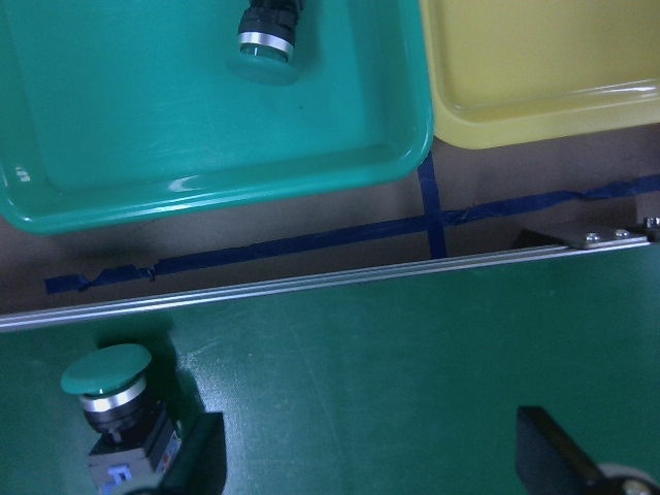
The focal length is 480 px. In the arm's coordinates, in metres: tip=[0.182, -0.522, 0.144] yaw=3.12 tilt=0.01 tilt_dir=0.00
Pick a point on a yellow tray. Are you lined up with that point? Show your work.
Yellow tray: at (526, 71)
Where the gripper would land: (357, 344)
Gap right in the image: about 0.103 m
Gap up in the image: about 0.144 m
Image right, in the arm's axes = (cos(yaw), sin(yaw)) = (cos(3.12), sin(3.12)) = (-1.000, 0.022)
Image up, in the arm's axes = (-sin(yaw), cos(yaw)) = (-0.022, -1.000)
Move = gap right * image right + gap up * image up = 0.103 * (-1.000, 0.022) + 0.144 * (-0.022, -1.000) = (-0.106, -0.142) m
Target = tip + move = (0.182, -0.522) + (-0.106, -0.142) = (0.076, -0.664) m
Length of the move = sqrt((-0.106)^2 + (-0.142)^2) = 0.177 m
Lined up (within 0.02 m)? 0.177 >= 0.02, so no
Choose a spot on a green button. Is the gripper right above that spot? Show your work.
Green button: at (99, 373)
Where the gripper would land: (357, 344)
Gap right in the image: about -0.120 m
Gap up in the image: about -0.006 m
Image right, in the arm's axes = (cos(yaw), sin(yaw)) = (cos(3.12), sin(3.12)) = (-1.000, 0.022)
Image up, in the arm's axes = (-sin(yaw), cos(yaw)) = (-0.022, -1.000)
Move = gap right * image right + gap up * image up = -0.120 * (-1.000, 0.022) + (-0.006) * (-0.022, -1.000) = (0.120, 0.003) m
Target = tip + move = (0.182, -0.522) + (0.120, 0.003) = (0.302, -0.519) m
Length of the move = sqrt(0.120^2 + 0.003^2) = 0.120 m
Lined up (within 0.02 m)? 0.120 >= 0.02, so no
